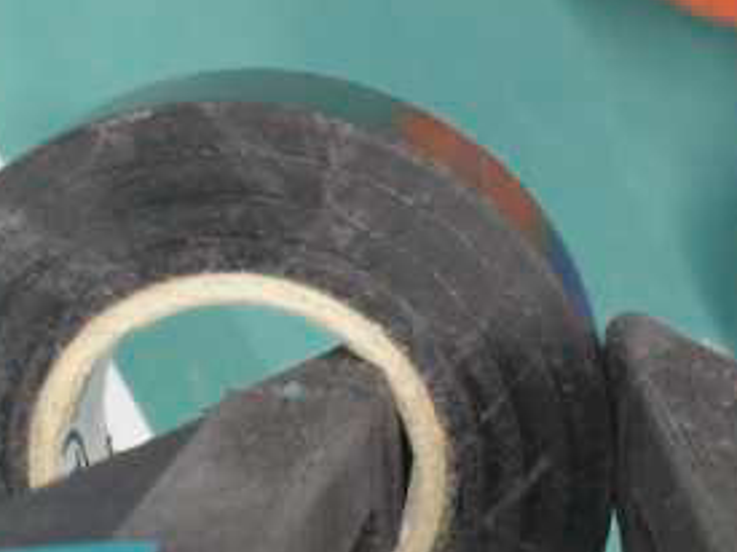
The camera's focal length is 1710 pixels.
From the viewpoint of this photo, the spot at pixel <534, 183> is 34.2 centimeters away.
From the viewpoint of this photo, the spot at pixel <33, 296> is 14.1 centimeters away.
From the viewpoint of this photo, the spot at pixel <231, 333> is 36.1 centimeters away.
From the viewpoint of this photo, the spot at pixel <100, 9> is 35.9 centimeters away.
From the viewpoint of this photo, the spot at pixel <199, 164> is 13.7 centimeters away.
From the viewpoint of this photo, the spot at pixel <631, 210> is 33.9 centimeters away.
